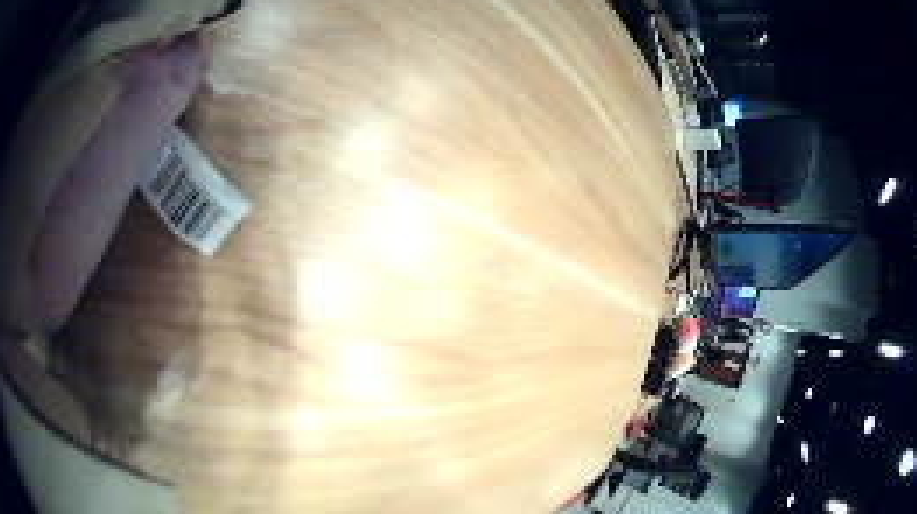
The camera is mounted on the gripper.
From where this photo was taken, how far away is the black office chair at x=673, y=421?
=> 328.9 cm
